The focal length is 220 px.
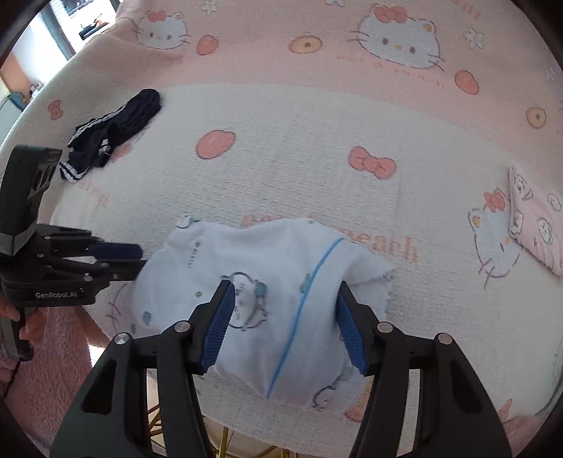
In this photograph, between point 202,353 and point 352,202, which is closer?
point 202,353

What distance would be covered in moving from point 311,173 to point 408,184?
0.112 metres

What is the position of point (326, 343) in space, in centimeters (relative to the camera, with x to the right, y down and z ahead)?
(2.6, 6.6, 11.2)

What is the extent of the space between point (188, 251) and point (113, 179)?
0.839 feet

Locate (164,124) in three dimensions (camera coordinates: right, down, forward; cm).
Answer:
(-21.1, -19.0, 31.7)

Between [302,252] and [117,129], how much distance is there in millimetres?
416

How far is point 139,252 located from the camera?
0.179 meters

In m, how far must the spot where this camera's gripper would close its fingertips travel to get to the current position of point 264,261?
0.027

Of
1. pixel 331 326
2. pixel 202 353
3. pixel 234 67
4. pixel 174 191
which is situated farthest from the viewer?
pixel 234 67

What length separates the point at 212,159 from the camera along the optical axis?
0.853 ft

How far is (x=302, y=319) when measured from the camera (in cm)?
11.8

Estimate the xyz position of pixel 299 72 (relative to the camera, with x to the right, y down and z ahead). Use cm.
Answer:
(3.4, -28.8, 32.0)

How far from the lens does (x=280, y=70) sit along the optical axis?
331 mm

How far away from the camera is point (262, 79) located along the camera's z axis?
1.062 ft

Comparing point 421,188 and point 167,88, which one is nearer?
point 421,188

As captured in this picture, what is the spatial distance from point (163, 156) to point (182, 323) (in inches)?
11.27

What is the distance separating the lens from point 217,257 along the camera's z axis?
0.163 m

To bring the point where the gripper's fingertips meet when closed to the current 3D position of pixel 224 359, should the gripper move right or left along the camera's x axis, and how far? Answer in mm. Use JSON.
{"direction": "left", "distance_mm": 40}

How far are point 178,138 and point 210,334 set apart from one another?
312 mm

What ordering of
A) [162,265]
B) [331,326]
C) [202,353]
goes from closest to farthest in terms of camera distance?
[202,353] → [331,326] → [162,265]

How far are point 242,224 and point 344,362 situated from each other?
15.7 centimetres

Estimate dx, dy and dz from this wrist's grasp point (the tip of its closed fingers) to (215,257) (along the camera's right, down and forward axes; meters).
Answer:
(-0.052, -0.015, 0.035)

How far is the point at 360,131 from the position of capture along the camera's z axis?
24.6 centimetres

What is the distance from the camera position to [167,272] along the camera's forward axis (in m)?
0.174

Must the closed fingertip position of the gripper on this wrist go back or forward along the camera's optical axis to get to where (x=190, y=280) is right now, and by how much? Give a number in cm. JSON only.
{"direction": "forward", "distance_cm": 3.6}

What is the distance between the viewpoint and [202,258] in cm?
16.8

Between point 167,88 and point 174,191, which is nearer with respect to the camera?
point 174,191
